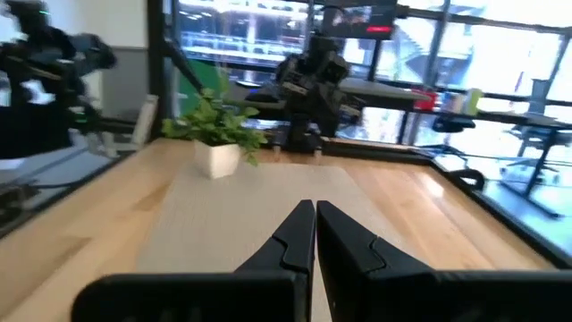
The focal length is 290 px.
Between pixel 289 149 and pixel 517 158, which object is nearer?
pixel 289 149

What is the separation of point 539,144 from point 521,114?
710mm

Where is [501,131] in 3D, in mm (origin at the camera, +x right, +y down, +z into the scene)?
(2535, -370, 3479)

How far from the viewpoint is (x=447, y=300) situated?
0.117 ft

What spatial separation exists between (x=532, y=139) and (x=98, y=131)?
4.00m

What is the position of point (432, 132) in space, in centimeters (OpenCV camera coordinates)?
(170.3, -36.0, 351.4)

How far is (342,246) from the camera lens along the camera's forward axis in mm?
72

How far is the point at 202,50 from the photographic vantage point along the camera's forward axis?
3457 mm

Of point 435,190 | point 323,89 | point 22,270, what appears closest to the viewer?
point 22,270

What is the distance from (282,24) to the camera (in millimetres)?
3278

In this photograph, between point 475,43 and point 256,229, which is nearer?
point 256,229

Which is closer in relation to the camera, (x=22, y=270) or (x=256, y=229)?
(x=22, y=270)

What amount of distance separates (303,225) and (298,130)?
0.68 metres

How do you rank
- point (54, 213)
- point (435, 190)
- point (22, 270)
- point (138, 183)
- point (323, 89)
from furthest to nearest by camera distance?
point (435, 190) > point (323, 89) > point (138, 183) > point (54, 213) > point (22, 270)

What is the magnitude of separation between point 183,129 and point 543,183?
4157 millimetres

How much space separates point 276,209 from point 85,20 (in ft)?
8.44

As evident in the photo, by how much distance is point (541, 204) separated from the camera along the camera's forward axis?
2816 mm

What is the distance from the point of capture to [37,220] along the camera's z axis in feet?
1.21

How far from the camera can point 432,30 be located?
3392 mm

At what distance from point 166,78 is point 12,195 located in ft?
1.40

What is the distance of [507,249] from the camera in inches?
17.51

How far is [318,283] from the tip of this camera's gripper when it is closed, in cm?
25.2

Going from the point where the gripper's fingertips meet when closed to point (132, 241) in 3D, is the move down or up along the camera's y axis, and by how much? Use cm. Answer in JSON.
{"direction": "down", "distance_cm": 7.8}

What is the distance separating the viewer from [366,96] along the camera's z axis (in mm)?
1132

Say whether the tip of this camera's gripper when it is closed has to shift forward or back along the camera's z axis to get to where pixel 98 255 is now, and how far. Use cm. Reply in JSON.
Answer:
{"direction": "forward", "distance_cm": 21.6}

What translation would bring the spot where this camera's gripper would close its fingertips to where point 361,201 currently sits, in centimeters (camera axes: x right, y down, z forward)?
(11.9, 5.4, 43.0)

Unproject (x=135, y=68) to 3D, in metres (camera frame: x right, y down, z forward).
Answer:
(-0.999, -0.603, 1.851)
